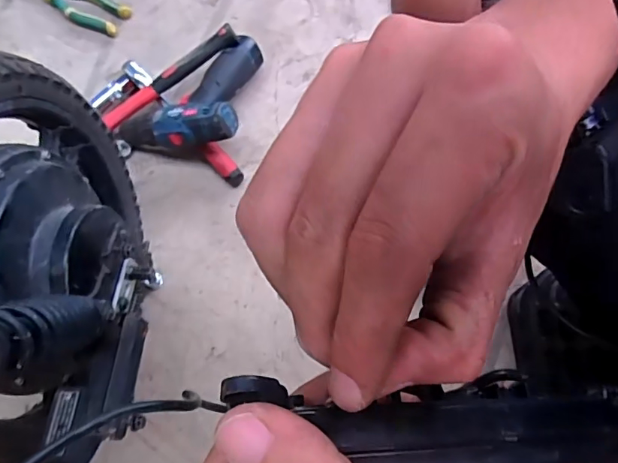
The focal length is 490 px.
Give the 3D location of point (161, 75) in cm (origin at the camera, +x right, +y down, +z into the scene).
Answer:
(-20.6, -21.5, 73.3)

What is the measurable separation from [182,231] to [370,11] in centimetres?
44.8

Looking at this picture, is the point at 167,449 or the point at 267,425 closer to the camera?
the point at 267,425

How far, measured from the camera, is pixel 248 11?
2.711ft

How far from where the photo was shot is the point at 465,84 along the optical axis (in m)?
0.106

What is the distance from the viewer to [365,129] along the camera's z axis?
0.117 meters

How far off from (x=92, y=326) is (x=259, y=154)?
1.346ft

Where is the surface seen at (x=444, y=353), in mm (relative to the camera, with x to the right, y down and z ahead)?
(36, 32, 126)

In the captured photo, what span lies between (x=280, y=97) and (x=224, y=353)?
15.35 inches

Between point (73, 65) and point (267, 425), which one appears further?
point (73, 65)

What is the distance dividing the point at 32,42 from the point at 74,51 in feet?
0.264

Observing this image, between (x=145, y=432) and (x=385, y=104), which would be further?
(x=145, y=432)

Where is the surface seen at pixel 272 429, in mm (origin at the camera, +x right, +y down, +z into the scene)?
(-9, 49, 119)

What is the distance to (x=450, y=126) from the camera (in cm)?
10.7

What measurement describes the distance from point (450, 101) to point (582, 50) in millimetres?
93

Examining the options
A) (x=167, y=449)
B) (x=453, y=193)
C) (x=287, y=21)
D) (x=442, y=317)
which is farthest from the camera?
(x=287, y=21)

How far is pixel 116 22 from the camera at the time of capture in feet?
2.684

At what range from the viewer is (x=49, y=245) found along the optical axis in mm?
443

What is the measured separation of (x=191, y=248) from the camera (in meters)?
0.697

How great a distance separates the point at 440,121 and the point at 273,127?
66.9cm

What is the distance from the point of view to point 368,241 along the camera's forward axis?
110 millimetres

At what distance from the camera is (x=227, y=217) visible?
71.1 centimetres

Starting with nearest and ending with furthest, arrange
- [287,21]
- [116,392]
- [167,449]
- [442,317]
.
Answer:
[442,317], [116,392], [167,449], [287,21]
